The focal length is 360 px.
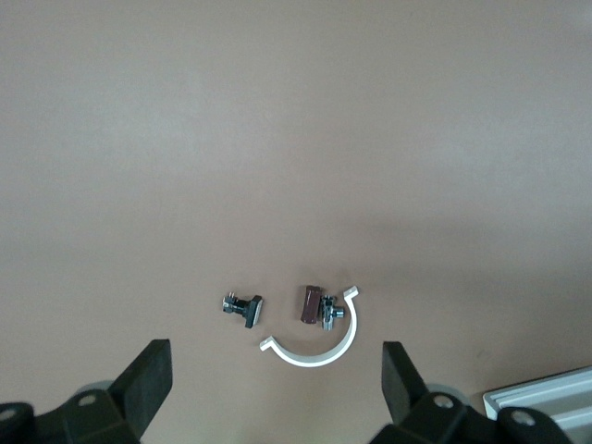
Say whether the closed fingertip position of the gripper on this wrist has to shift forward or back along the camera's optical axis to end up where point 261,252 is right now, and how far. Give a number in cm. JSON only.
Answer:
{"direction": "forward", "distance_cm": 45.7}

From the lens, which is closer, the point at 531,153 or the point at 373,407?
the point at 531,153

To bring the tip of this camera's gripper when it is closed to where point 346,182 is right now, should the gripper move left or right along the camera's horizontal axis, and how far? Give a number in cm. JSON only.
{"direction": "right", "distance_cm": 9.0}

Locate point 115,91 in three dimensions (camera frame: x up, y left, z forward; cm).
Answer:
(21.8, 29.8, 57.6)

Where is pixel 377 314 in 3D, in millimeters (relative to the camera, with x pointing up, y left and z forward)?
(-159, -141, 641)

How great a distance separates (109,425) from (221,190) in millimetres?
530

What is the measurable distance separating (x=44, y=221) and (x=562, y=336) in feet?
3.102

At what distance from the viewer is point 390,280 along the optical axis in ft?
2.075

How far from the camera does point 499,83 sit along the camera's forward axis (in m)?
0.585

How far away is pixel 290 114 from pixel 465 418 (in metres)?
0.546

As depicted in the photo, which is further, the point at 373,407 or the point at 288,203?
the point at 373,407

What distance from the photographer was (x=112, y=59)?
56.8 centimetres

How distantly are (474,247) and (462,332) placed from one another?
6.25 inches

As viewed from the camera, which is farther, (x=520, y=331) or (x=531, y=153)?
(x=520, y=331)

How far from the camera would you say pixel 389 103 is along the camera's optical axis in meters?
0.587

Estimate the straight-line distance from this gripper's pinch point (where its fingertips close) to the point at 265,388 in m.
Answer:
0.552

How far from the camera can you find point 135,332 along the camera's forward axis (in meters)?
0.639

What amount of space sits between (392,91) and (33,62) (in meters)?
0.577

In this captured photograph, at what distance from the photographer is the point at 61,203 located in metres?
0.602

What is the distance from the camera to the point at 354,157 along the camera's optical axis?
0.599 metres

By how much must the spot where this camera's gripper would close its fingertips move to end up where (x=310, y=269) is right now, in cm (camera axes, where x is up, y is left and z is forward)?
(-1.4, -3.0, 46.3)

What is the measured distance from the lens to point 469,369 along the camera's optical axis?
66.2cm

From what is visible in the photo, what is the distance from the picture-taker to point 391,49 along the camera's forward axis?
0.574m

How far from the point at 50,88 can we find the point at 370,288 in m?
0.626

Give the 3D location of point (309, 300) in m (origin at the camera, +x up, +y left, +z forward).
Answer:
(-0.126, -0.018, 0.609)
